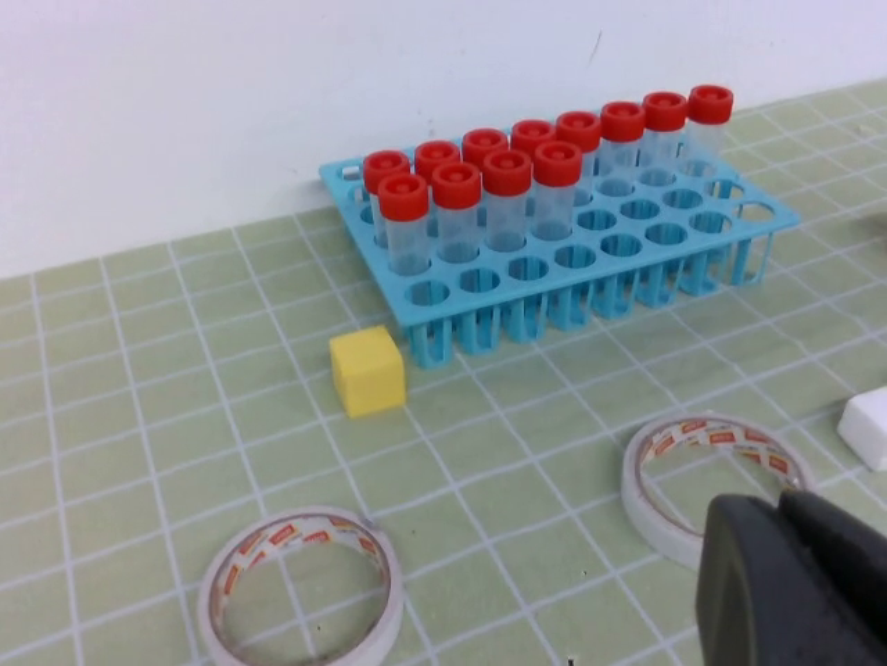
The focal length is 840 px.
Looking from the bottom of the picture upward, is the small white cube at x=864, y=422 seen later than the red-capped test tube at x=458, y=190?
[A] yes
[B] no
[B] no

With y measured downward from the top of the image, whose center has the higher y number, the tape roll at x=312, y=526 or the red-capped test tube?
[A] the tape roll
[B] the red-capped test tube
[A] the tape roll

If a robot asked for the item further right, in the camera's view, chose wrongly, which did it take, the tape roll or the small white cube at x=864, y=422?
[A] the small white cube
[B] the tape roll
[B] the tape roll

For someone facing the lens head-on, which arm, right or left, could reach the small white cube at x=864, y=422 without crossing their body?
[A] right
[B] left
[B] left

